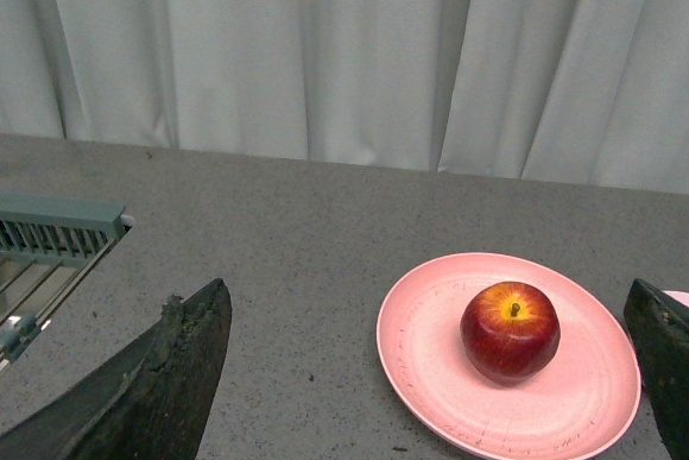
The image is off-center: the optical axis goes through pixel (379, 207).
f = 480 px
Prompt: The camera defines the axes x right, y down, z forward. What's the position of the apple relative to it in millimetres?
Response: [103, 93, 377]

